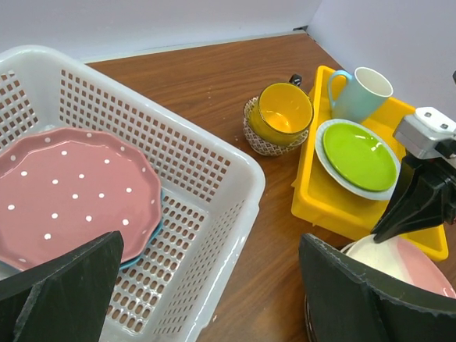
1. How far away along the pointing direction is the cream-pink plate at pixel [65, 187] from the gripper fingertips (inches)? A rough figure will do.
6 inches
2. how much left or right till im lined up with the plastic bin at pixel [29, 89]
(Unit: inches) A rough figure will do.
Left by 10 inches
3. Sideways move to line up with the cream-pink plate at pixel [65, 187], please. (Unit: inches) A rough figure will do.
Left by 7 inches
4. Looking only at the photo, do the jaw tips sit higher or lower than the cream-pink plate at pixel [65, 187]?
Lower
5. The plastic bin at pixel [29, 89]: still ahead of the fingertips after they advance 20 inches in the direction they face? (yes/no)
No
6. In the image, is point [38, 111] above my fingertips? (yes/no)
Yes
